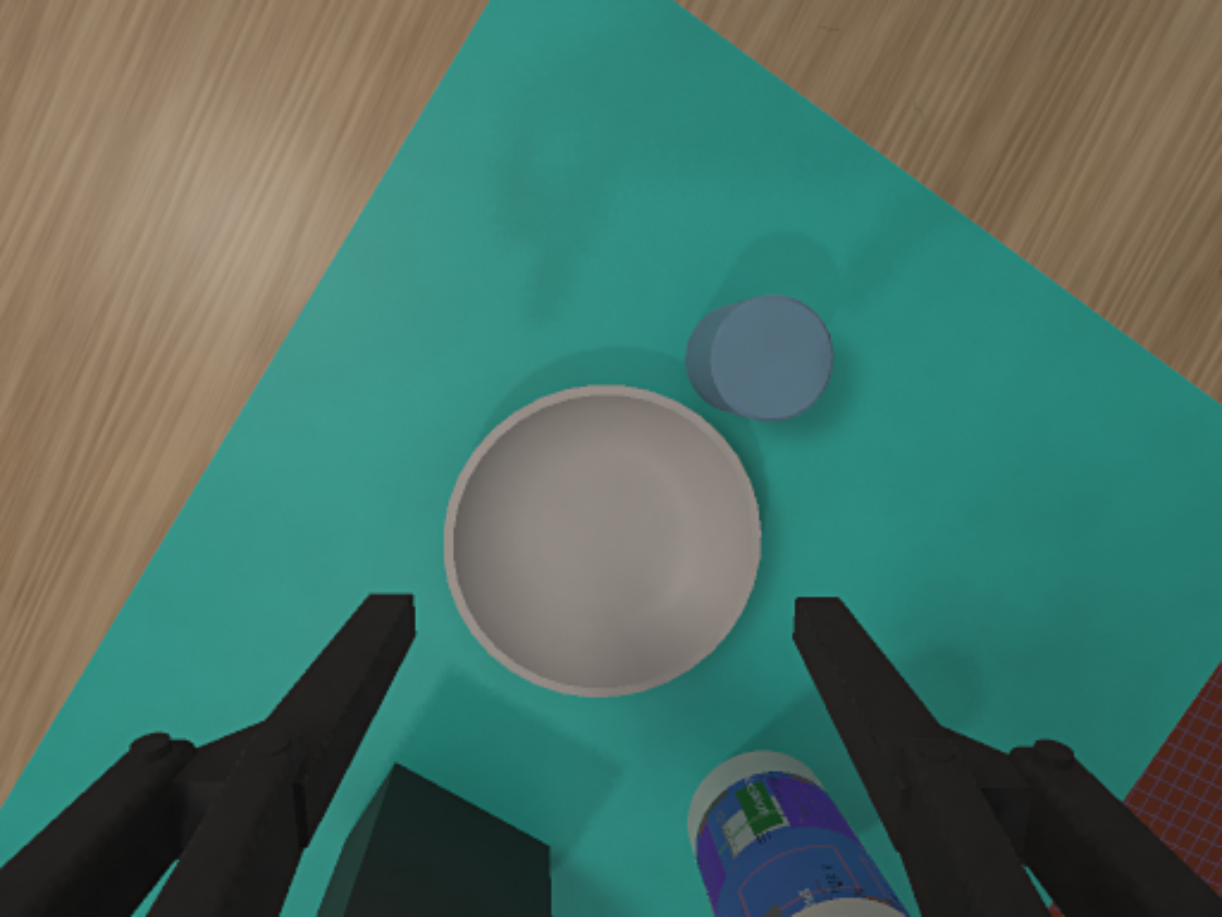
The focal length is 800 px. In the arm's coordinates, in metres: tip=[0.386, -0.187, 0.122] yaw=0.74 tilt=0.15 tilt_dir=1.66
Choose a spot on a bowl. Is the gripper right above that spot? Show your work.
Bowl: at (602, 540)
Spot straight below the gripper: (574, 505)
Error right in the picture ≈ 0.010 m
Error up in the picture ≈ -0.012 m
Picture right, in the arm's axes = (cos(yaw), sin(yaw)) = (cos(0.74), sin(0.74)) = (0.738, 0.674)
Picture up, in the arm's axes = (-sin(yaw), cos(yaw)) = (-0.674, 0.738)
Move = error right * picture right + error up * picture up = 0.010 * (0.738, 0.674) + (-0.012) * (-0.674, 0.738) = (0.015, -0.002) m
Goal = tip + move = (0.386, -0.187) + (0.015, -0.002) = (0.401, -0.189) m
Length of the move = sqrt(0.015^2 + (-0.002)^2) = 0.015 m
Lined up (within 0.02 m)? 0.015 < 0.02, so yes
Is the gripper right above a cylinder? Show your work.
Cylinder: at (760, 359)
Spot straight below the gripper: (574, 505)
Error right in the picture ≈ 0.052 m
Error up in the picture ≈ 0.050 m
Picture right, in the arm's axes = (cos(yaw), sin(yaw)) = (cos(0.74), sin(0.74)) = (0.738, 0.674)
Picture up, in the arm's axes = (-sin(yaw), cos(yaw)) = (-0.674, 0.738)
Move = error right * picture right + error up * picture up = 0.052 * (0.738, 0.674) + 0.050 * (-0.674, 0.738) = (0.005, 0.072) m
Goal = tip + move = (0.386, -0.187) + (0.005, 0.072) = (0.391, -0.115) m
Length of the move = sqrt(0.005^2 + 0.072^2) = 0.072 m
Lined up (within 0.02 m)? 0.072 >= 0.02, so no
